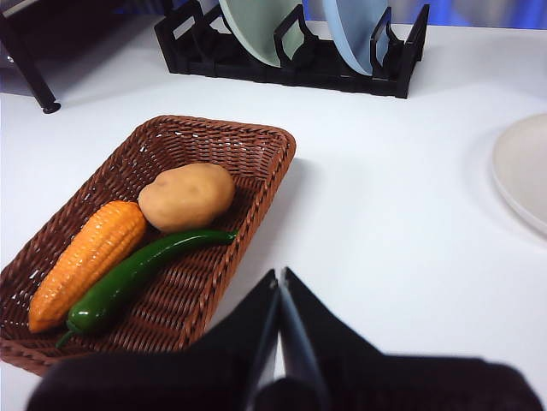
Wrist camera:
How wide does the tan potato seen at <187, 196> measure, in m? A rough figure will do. 0.06 meters
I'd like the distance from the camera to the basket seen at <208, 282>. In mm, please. 292 millimeters
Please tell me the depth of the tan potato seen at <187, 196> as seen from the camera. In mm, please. 355 millimeters
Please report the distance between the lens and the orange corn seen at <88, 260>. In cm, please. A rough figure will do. 33 centimeters
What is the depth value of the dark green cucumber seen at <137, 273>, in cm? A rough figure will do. 33 centimeters
